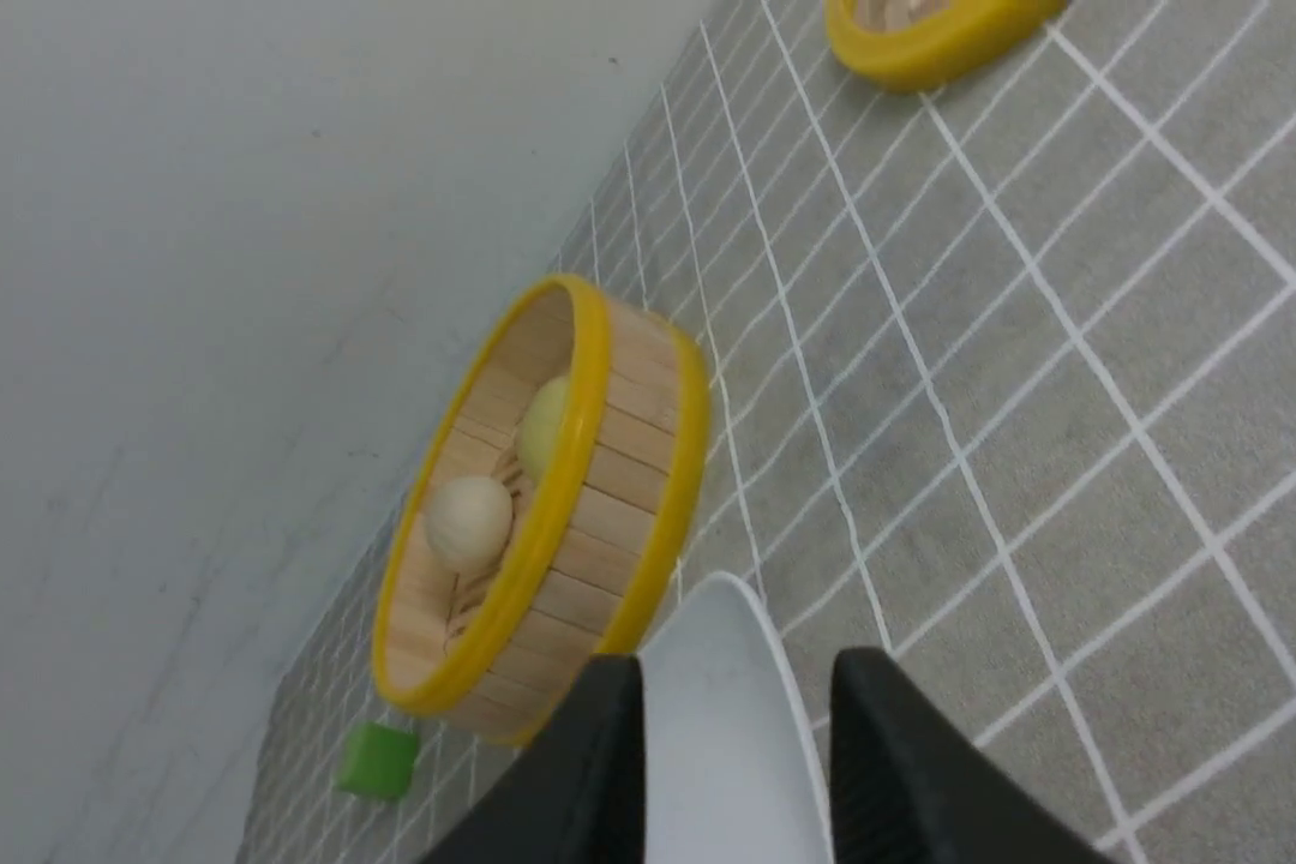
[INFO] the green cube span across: 42 mm
